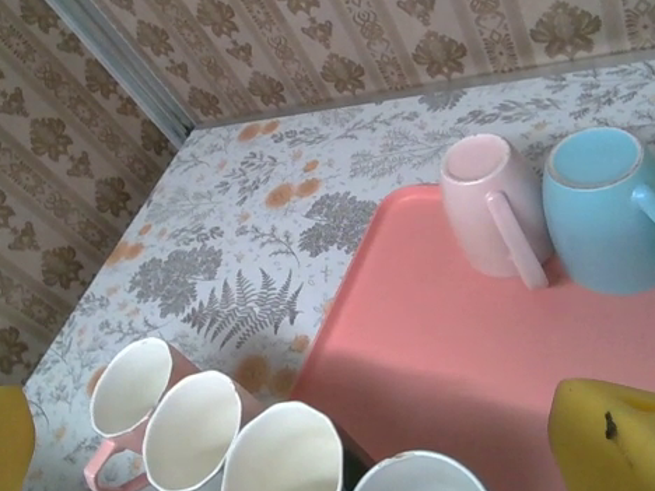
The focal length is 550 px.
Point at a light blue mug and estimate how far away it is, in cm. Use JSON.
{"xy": [620, 237], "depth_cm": 35.0}
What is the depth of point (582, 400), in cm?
8.4
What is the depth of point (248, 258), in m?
0.64
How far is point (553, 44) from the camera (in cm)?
59.3
